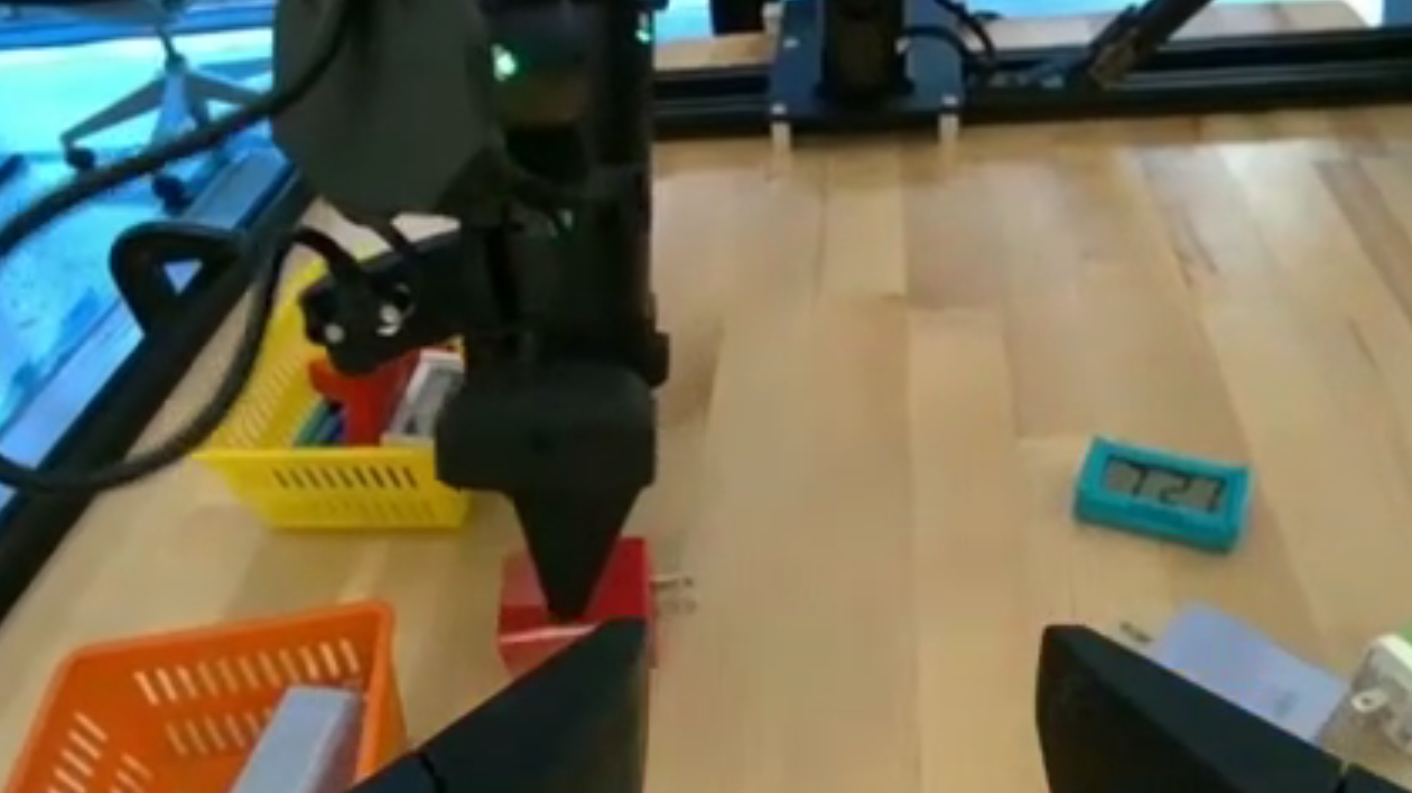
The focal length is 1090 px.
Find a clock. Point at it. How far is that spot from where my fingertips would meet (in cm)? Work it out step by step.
Where the fingertips would meet: pixel (840, 668), depth ≈ 11.0 cm
Clock: pixel (1158, 495), depth ≈ 43.0 cm
Ahead = object depth − fingertip depth = 43.0 − 11.0 = 32.0 cm
Right of the fingertips ≈ 15.6 cm
Down from the fingertips ≈ -1.2 cm
Total distance = √(ahead² + right² + down²) = √(32.0² + 15.6² + (-1.2)²) = 35.6 cm
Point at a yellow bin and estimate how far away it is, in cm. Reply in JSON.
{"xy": [307, 485], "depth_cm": 44.7}
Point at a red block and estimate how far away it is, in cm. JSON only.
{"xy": [522, 633], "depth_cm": 40.6}
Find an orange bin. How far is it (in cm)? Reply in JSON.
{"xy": [166, 700], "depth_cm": 37.6}
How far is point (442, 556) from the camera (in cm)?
46.1
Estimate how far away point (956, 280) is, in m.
0.57
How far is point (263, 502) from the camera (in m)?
0.46
